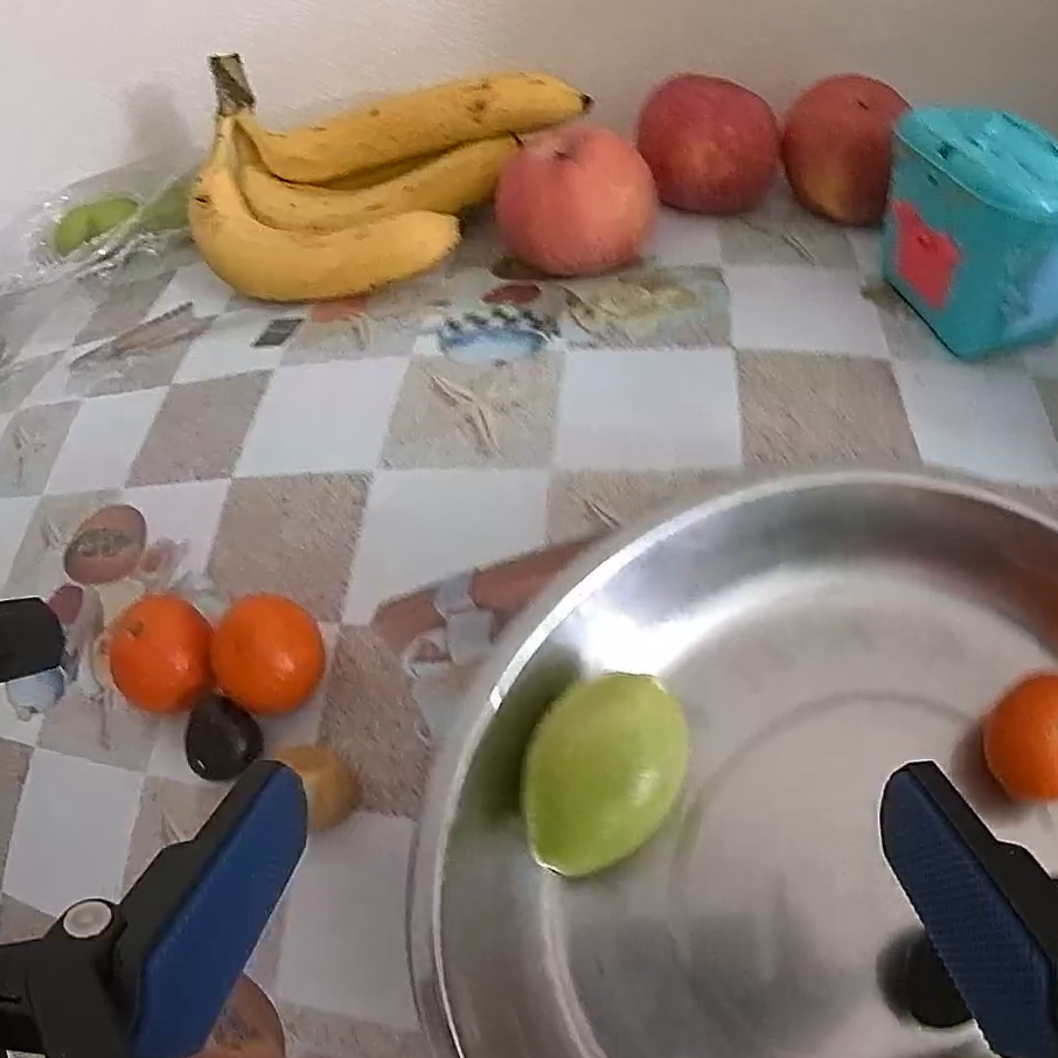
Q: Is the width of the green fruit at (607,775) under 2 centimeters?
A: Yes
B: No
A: B
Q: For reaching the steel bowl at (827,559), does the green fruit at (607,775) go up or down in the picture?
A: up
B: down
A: A
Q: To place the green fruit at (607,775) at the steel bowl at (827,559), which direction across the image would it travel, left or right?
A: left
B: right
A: B
